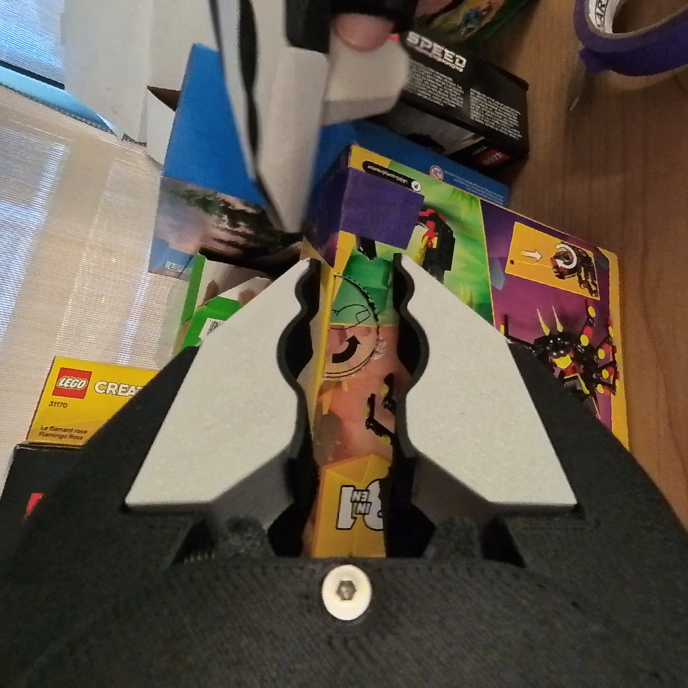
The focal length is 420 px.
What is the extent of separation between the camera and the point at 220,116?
0.20 m

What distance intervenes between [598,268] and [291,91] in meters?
0.17

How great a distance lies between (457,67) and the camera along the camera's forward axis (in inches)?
9.95

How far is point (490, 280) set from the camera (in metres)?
0.17

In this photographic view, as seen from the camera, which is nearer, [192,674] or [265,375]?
[192,674]

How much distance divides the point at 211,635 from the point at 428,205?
5.89 inches

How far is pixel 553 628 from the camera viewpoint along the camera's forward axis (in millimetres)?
50

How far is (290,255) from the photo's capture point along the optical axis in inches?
11.05

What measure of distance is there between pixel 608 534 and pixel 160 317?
653mm

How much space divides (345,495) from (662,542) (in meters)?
0.09

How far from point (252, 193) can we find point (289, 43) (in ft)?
0.32

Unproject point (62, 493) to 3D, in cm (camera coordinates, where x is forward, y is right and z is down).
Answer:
(7.0, -4.4, 2.3)

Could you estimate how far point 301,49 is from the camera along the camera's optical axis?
12.0 centimetres

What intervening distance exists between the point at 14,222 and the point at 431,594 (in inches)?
27.38

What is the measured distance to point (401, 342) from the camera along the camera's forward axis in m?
0.11

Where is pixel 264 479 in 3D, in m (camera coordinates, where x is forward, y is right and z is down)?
(0.072, -0.013, 0.021)

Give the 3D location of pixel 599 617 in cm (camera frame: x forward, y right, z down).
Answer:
(5.1, 3.0, 3.1)

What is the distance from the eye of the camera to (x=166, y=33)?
42.4 cm

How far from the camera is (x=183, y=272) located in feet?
1.27
